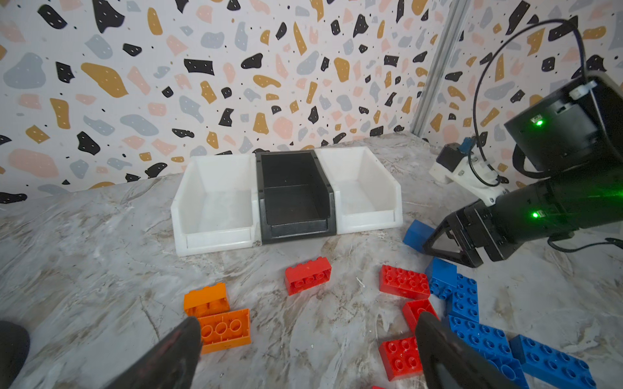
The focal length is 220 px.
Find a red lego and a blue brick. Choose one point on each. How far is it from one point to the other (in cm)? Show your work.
Red lego: pixel (306, 276), depth ≈ 29.6 cm
Blue brick: pixel (420, 231), depth ≈ 37.0 cm
Offset across the image ≈ 20.0 cm
Depth offset = 37.0 - 29.6 = 7.4 cm
Straight-line distance = √(offset across the image² + depth offset²) = √(20.0² + 7.4²) = 21.3 cm
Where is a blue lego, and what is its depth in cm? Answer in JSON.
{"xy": [559, 369], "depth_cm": 24.4}
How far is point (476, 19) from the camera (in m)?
0.579
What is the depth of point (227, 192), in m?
0.457
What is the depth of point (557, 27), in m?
0.468
